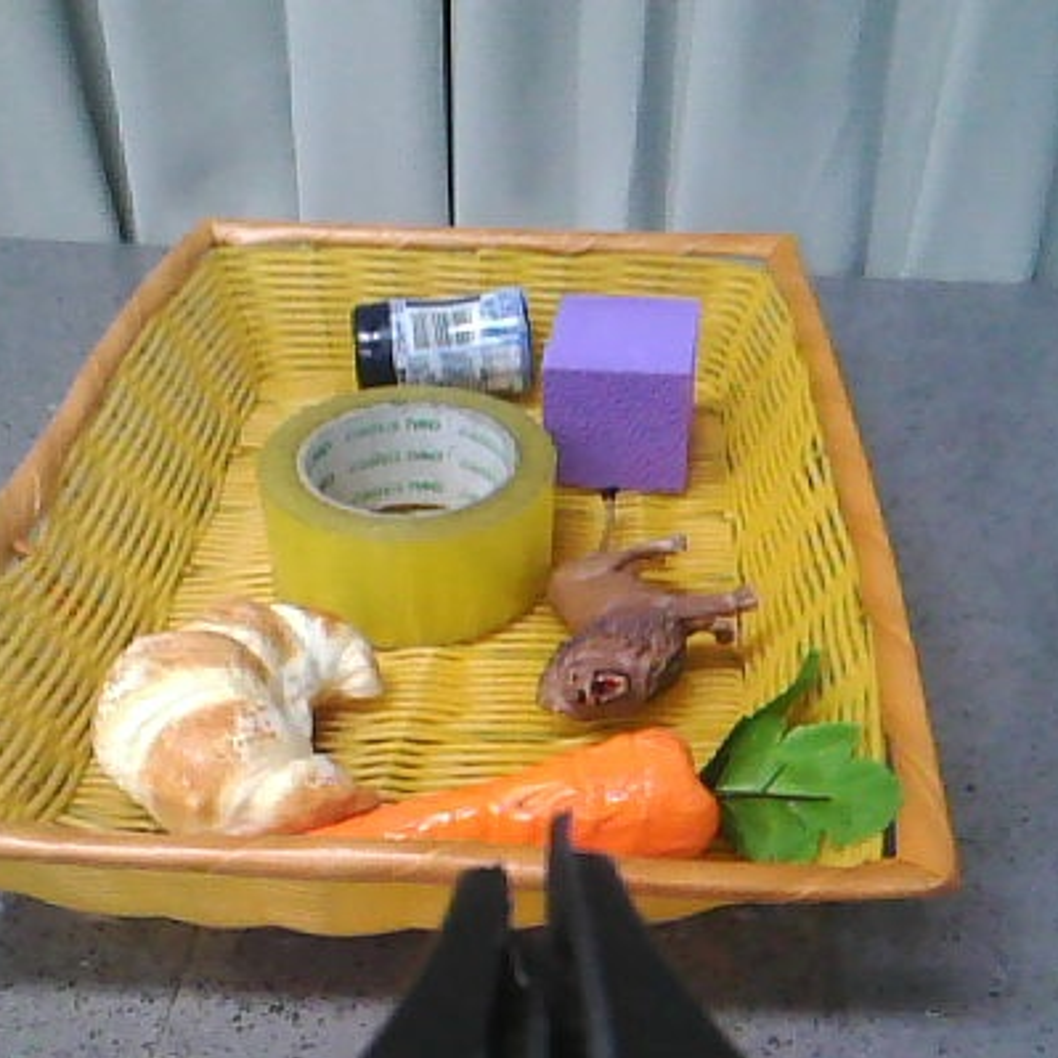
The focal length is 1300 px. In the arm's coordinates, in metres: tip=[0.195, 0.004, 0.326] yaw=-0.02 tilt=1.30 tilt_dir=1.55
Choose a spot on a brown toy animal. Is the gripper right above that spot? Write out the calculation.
Brown toy animal: pixel (635, 640)
Spot straight below the gripper: below the picture
Error right in the picture ~ 0.033 m
Error up in the picture ~ 0.260 m
Picture right, in the arm's axes = (cos(yaw), sin(yaw)) = (cos(-0.02), sin(-0.02)) = (1.000, -0.020)
Picture up, in the arm's axes = (-sin(yaw), cos(yaw)) = (0.020, 1.000)
Move = error right * picture right + error up * picture up = 0.033 * (1.000, -0.020) + 0.260 * (0.020, 1.000) = (0.038, 0.259) m
Goal = tip + move = (0.195, 0.004) + (0.038, 0.259) = (0.233, 0.263) m
Distance to move = sqrt(0.038**2 + 0.259**2) = 0.262 m
Lined up (within 0.02 m)? 0.262 >= 0.02, so no
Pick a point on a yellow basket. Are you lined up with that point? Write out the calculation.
Yellow basket: pixel (33, 518)
Spot straight below the gripper: below the picture
Error right in the picture ~ -0.172 m
Error up in the picture ~ 0.309 m
Picture right, in the arm's axes = (cos(yaw), sin(yaw)) = (cos(-0.02), sin(-0.02)) = (1.000, -0.020)
Picture up, in the arm's axes = (-sin(yaw), cos(yaw)) = (0.020, 1.000)
Move = error right * picture right + error up * picture up = -0.172 * (1.000, -0.020) + 0.309 * (0.020, 1.000) = (-0.166, 0.312) m
Goal = tip + move = (0.195, 0.004) + (-0.166, 0.312) = (0.029, 0.316) m
Distance to move = sqrt((-0.166)**2 + 0.312**2) = 0.353 m
Lined up (within 0.02 m)? 0.353 >= 0.02, so no
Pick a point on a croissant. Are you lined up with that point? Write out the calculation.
Croissant: pixel (234, 719)
Spot straight below the gripper: below the picture
Error right in the picture ~ -0.085 m
Error up in the picture ~ 0.205 m
Picture right, in the arm's axes = (cos(yaw), sin(yaw)) = (cos(-0.02), sin(-0.02)) = (1.000, -0.020)
Picture up, in the arm's axes = (-sin(yaw), cos(yaw)) = (0.020, 1.000)
Move = error right * picture right + error up * picture up = -0.085 * (1.000, -0.020) + 0.205 * (0.020, 1.000) = (-0.081, 0.207) m
Goal = tip + move = (0.195, 0.004) + (-0.081, 0.207) = (0.114, 0.211) m
Distance to move = sqrt((-0.081)**2 + 0.207**2) = 0.222 m
Lined up (within 0.02 m)? 0.222 >= 0.02, so no
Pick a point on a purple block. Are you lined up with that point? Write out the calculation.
Purple block: pixel (621, 391)
Spot straight below the gripper: below the picture
Error right in the picture ~ 0.036 m
Error up in the picture ~ 0.393 m
Picture right, in the arm's axes = (cos(yaw), sin(yaw)) = (cos(-0.02), sin(-0.02)) = (1.000, -0.020)
Picture up, in the arm's axes = (-sin(yaw), cos(yaw)) = (0.020, 1.000)
Move = error right * picture right + error up * picture up = 0.036 * (1.000, -0.020) + 0.393 * (0.020, 1.000) = (0.044, 0.392) m
Goal = tip + move = (0.195, 0.004) + (0.044, 0.392) = (0.239, 0.396) m
Distance to move = sqrt(0.044**2 + 0.392**2) = 0.394 m
Lined up (within 0.02 m)? 0.394 >= 0.02, so no
